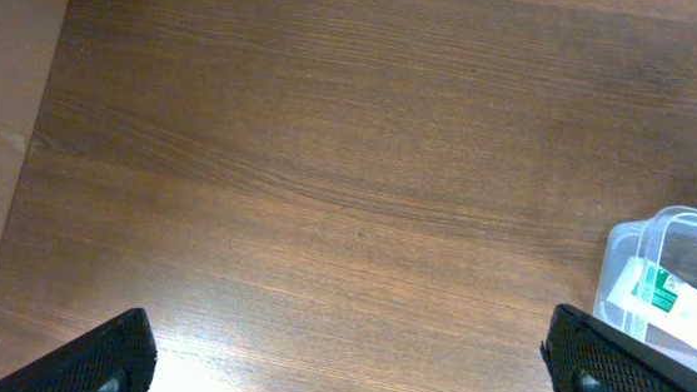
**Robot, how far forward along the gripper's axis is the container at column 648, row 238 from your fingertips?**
21 cm.

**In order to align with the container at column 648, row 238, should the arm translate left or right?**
Right.

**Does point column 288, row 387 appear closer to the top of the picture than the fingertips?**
No.

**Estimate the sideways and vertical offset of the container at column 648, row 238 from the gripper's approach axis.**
Right 25 cm, down 12 cm.

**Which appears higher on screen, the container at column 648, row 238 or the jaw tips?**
The container at column 648, row 238.

